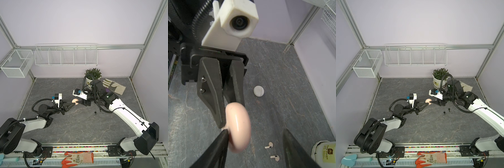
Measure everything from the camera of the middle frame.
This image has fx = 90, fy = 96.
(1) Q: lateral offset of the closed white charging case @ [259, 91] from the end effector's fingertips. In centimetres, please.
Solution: Right 2.2 centimetres.
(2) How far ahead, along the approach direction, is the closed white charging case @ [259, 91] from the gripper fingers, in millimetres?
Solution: Approx. 301 millimetres.
